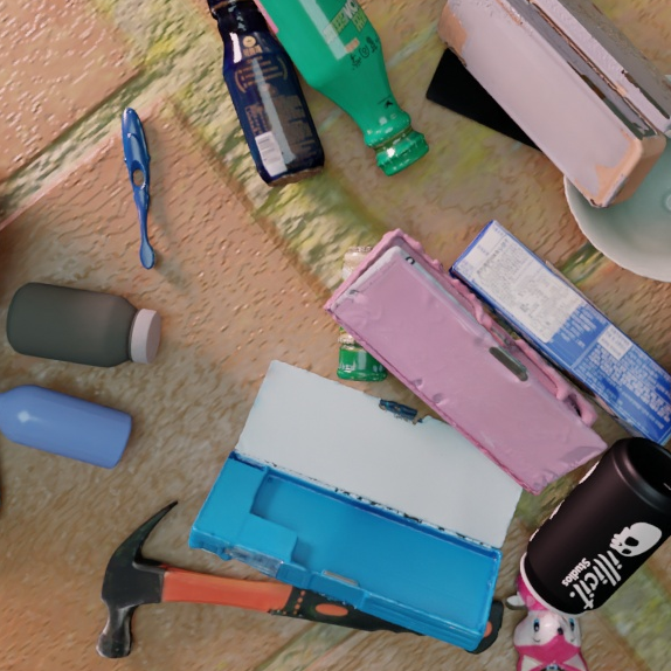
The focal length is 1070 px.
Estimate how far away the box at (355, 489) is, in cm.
89.0
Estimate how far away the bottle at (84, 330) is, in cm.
85.9
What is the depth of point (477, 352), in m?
0.783
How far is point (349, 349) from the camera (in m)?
0.857
